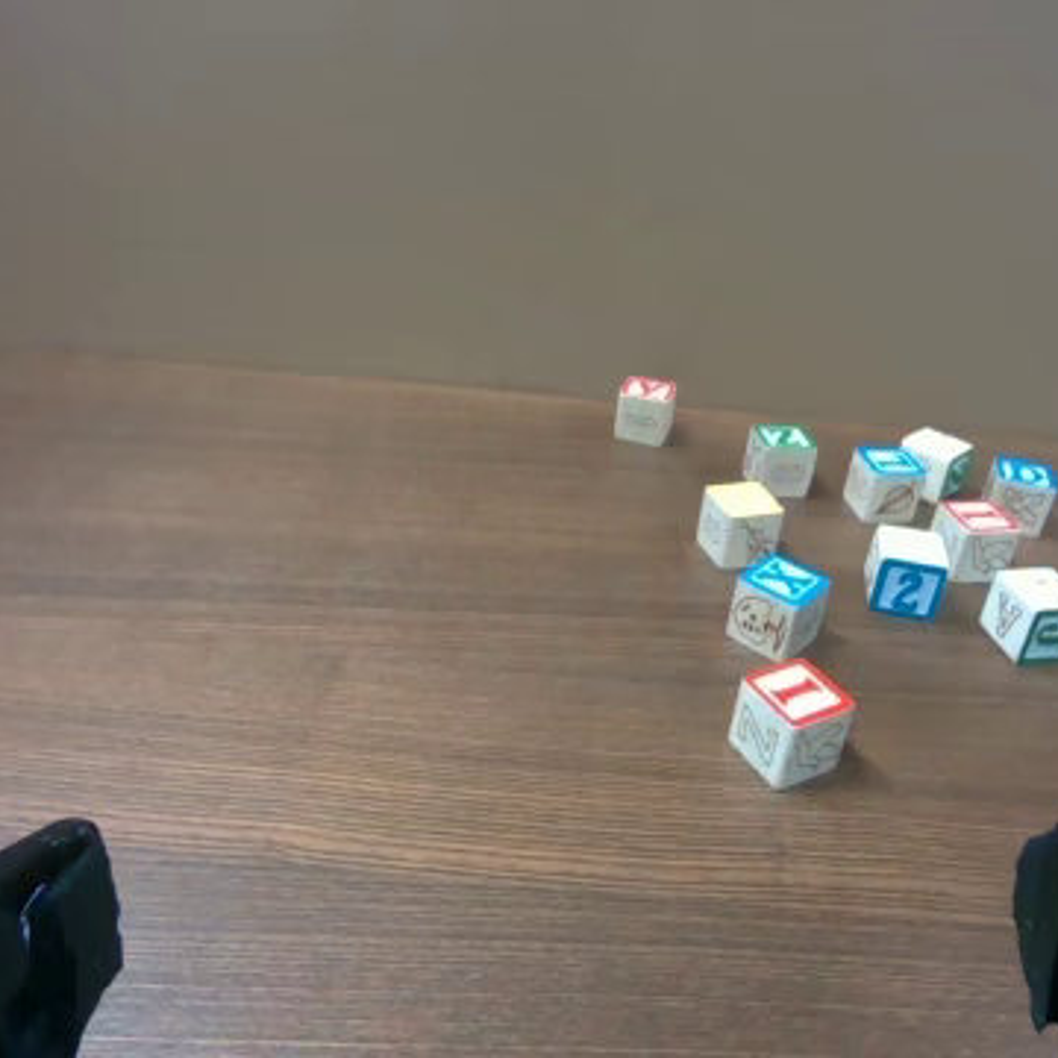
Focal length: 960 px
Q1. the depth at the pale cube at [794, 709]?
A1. 33.0 cm.

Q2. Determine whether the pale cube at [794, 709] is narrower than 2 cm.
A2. No.

